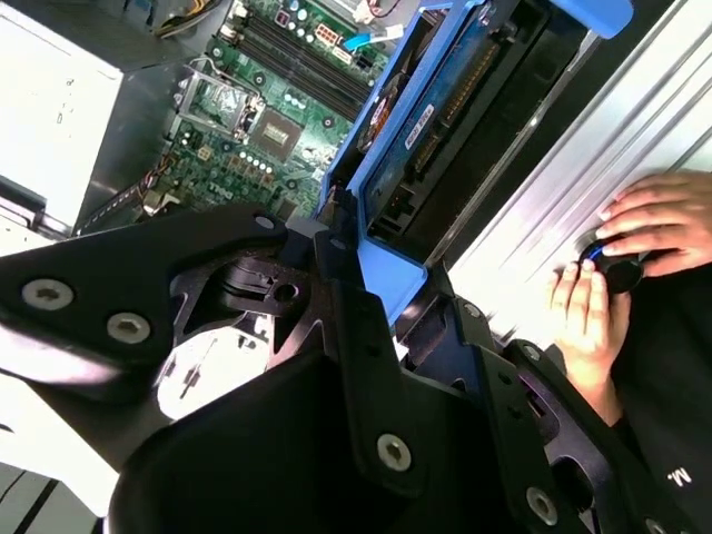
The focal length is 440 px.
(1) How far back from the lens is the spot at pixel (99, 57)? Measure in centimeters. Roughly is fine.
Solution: 28
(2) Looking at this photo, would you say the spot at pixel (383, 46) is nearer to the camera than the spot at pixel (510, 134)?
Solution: No
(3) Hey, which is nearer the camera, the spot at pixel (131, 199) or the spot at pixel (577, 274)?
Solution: spot at pixel (131, 199)
